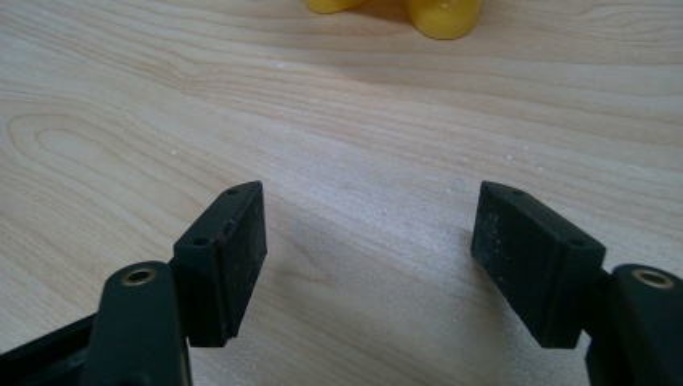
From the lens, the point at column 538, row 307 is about 69 mm away.
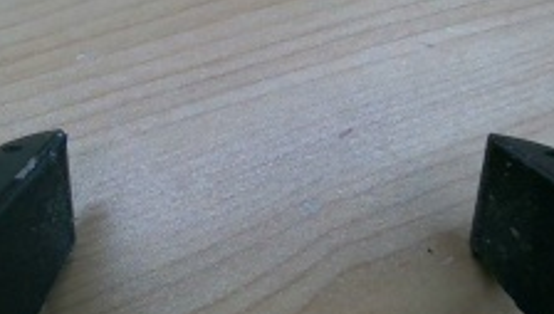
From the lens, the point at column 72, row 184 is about 111 mm away.
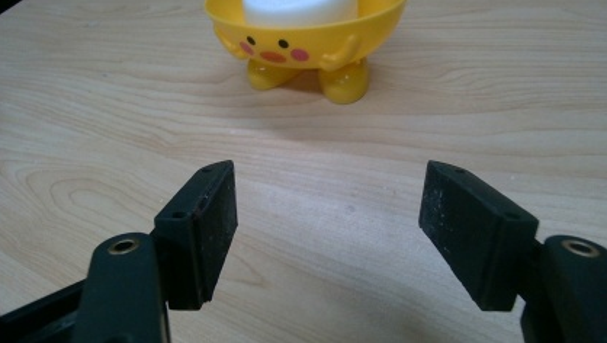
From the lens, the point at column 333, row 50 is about 163 mm away.
